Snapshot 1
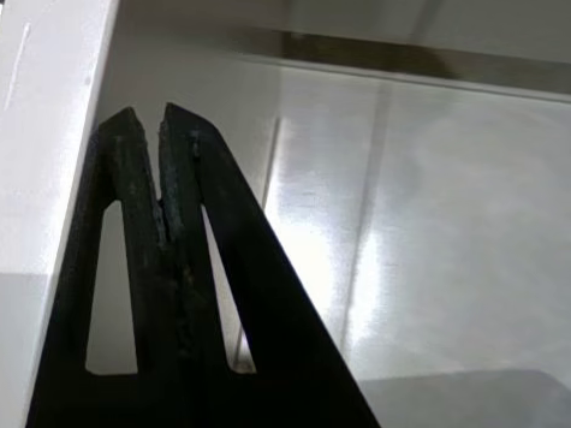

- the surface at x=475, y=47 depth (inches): 31.8
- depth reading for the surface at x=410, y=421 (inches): 35.2
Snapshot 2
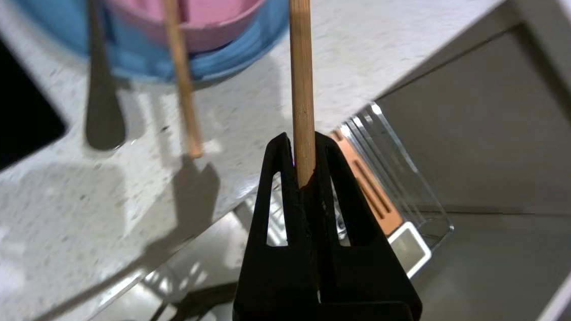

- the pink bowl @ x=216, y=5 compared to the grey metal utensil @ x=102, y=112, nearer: grey metal utensil
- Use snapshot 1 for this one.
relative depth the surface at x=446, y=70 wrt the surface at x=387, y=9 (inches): 6.5
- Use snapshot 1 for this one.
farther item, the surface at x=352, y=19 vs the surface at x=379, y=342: surface at x=379, y=342
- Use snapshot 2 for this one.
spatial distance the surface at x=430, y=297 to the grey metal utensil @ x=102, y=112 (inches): 22.6
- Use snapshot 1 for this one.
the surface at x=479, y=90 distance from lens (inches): 35.7
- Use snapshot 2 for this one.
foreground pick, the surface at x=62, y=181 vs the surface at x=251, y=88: surface at x=62, y=181
